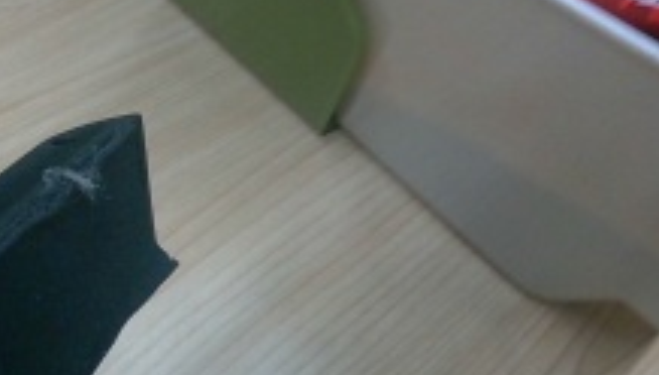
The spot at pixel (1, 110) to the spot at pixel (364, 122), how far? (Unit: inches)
6.0
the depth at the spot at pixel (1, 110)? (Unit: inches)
10.8
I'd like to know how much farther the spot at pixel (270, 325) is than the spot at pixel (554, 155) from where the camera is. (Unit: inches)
2.4
